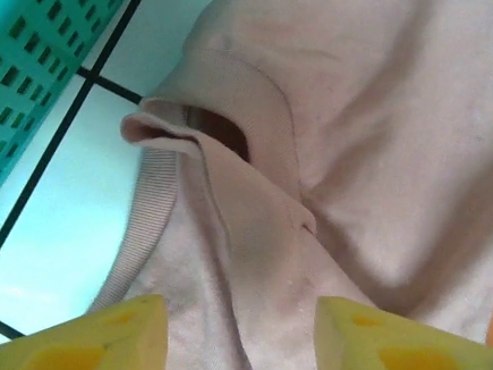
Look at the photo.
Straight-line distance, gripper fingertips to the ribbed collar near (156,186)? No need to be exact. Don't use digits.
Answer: Eighty-seven millimetres
